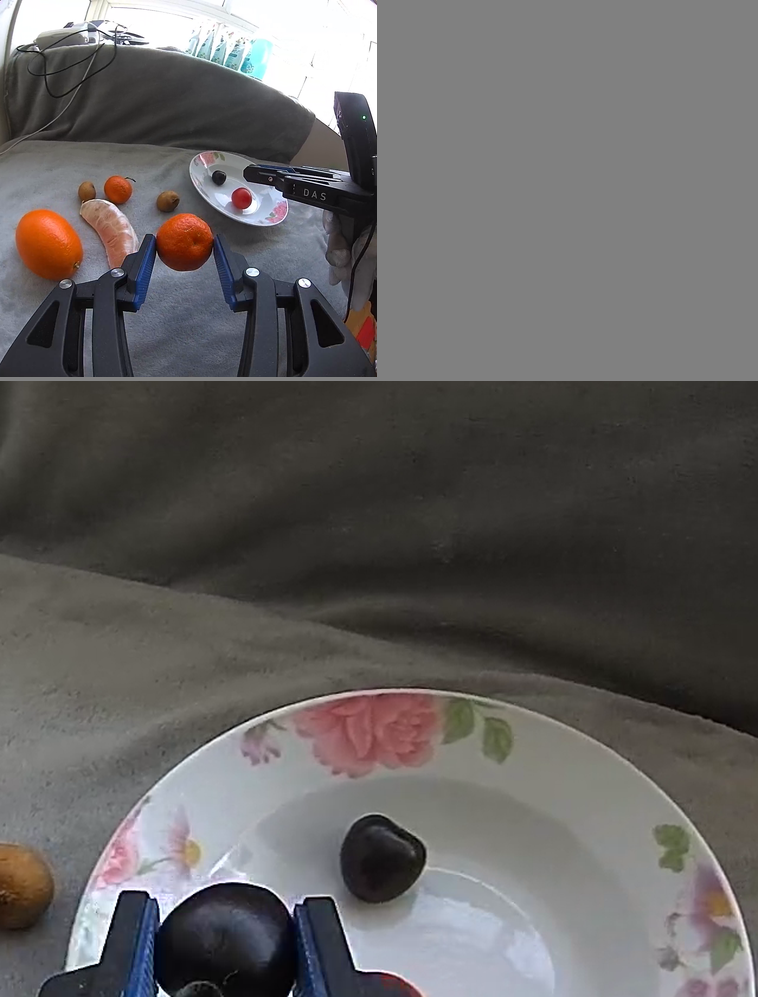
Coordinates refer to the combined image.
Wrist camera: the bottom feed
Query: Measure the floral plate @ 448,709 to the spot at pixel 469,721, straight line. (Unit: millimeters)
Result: about 7 mm
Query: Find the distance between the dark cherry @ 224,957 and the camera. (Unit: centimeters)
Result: about 10.8 cm
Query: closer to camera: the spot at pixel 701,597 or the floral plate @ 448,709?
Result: the floral plate @ 448,709
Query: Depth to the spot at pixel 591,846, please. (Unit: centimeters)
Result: about 21.3 cm
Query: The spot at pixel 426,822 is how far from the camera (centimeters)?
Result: about 22.5 cm
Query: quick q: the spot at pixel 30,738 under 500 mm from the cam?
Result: yep
